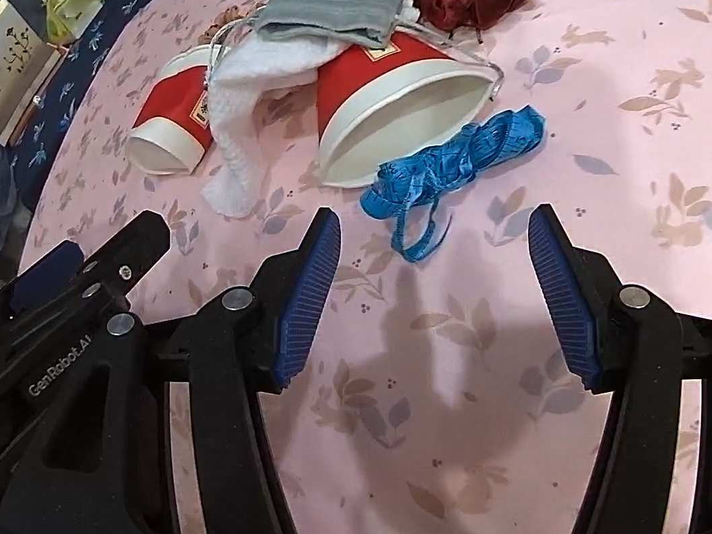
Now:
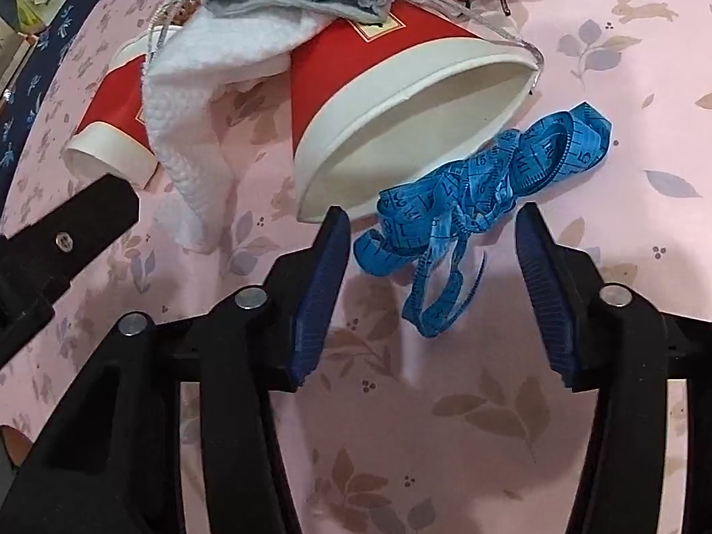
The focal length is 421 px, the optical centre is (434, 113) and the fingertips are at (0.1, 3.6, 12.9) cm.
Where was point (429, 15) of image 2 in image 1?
[419, 43]
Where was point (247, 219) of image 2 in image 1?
[279, 192]
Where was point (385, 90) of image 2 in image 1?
[383, 93]
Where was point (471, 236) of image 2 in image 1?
[443, 196]
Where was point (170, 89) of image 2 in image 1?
[229, 91]
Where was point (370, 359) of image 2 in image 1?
[368, 288]
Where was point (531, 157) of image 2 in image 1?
[483, 140]
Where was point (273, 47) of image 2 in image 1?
[307, 63]
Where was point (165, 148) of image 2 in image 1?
[222, 134]
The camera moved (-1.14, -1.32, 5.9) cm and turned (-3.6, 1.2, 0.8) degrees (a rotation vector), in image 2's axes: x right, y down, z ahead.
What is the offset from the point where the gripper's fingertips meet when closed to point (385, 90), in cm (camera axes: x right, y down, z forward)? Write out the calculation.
Match in image 1: (383, 93)
Lens distortion: small
With the camera's turn undone = (383, 93) rotated by (3.6, -1.2, -0.8) degrees = (373, 67)
Parallax in y = 67 − 90 = -23 px
Pixels from centre = 67 − 113 = -46 px
Depth = (focal length × move down − pixels from centre × move ahead) ÷ parallax = (421 × (-1.32) − (-46) × 5.9) ÷ (-23) = (-555.72 − (-271.4)) ÷ (-23) = -284.32 ÷ (-23) = 12.4 cm
Right of the camera = (x − centre x) × depth ÷ focal length = (385 − 434) × 12.4 ÷ 421 = -1.4 cm
Down from the camera = (y − centre y) × depth ÷ focal length = (90 − 113) × 12.4 ÷ 421 = -0.7 cm
From the fingertips = (right, down, depth) − fingertips = (-1.4, -0.7, 12.4) − (0.1, 3.6, 12.9) = (-1.5, -4.3, -0.5) cm
If I closed now, would that point be between the fingertips? no
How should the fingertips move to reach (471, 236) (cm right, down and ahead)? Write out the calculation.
Match in image 1: (443, 196)
Lens distortion: small
With the camera's turn undone = (443, 196) rotated by (3.6, -1.2, -0.8) degrees = (435, 169)
Parallax in y = 169 − 236 = -67 px
Pixels from centre = 169 − 113 = 56 px
Depth = (focal length × move down − pixels from centre × move ahead) ÷ parallax = (421 × (-1.32) − 56 × 5.9) ÷ (-67) = (-555.72 − 330.4) ÷ (-67) = -886.12 ÷ (-67) = 13.2 cm
Right of the camera = (x − centre x) × depth ÷ focal length = (471 − 434) × 13.2 ÷ 421 = 1.2 cm
Down from the camera = (y − centre y) × depth ÷ focal length = (236 − 113) × 13.2 ÷ 421 = 3.9 cm
From the fingertips = (right, down, depth) − fingertips = (1.2, 3.9, 13.2) − (0.1, 3.6, 12.9) = (1.1, 0.3, 0.3) cm
If I closed now, would that point be between the fingertips? yes
